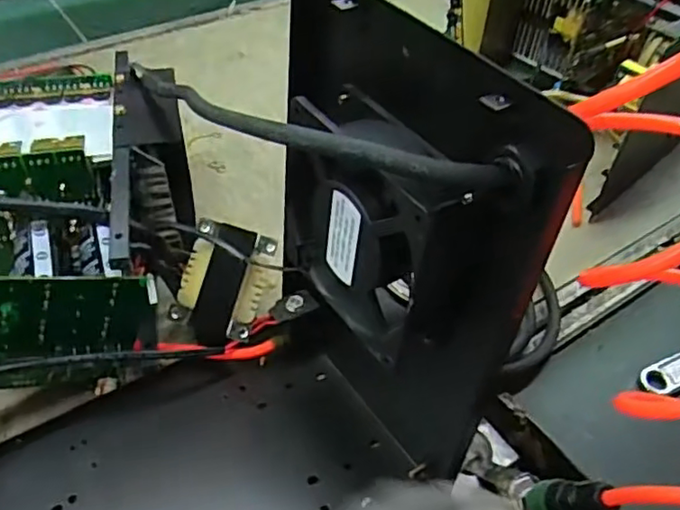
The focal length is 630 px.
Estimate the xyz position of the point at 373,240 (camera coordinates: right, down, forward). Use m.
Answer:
(0.018, -0.008, 0.330)

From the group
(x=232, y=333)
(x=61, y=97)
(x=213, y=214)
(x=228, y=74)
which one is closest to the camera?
(x=232, y=333)

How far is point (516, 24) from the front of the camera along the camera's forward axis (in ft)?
2.542

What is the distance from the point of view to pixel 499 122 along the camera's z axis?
281 millimetres

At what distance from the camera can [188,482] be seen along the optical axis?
1.446 ft

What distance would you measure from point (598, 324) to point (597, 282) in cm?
26.0

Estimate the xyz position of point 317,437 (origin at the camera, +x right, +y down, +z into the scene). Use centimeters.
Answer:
(-1.7, 13.7, 47.4)

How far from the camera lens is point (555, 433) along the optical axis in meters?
0.476

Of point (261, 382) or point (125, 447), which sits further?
point (261, 382)

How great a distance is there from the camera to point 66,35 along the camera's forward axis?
0.871m

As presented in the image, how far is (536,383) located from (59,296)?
1.199 ft

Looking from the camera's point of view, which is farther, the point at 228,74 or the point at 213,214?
the point at 228,74

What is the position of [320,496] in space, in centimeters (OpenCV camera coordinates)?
(-1.3, 16.7, 44.0)

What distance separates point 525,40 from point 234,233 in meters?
0.486

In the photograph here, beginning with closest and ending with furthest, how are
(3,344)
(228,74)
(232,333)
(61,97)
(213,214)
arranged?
(3,344)
(232,333)
(61,97)
(213,214)
(228,74)

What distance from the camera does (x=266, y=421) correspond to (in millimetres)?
480

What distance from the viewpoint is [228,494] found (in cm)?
43.7

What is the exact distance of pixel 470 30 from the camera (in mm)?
744

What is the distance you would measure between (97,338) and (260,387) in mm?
128

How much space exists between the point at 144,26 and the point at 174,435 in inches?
25.87

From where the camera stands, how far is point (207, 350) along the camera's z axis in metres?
0.485

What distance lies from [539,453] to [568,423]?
3.3 centimetres

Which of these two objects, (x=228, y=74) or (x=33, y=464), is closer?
(x=33, y=464)
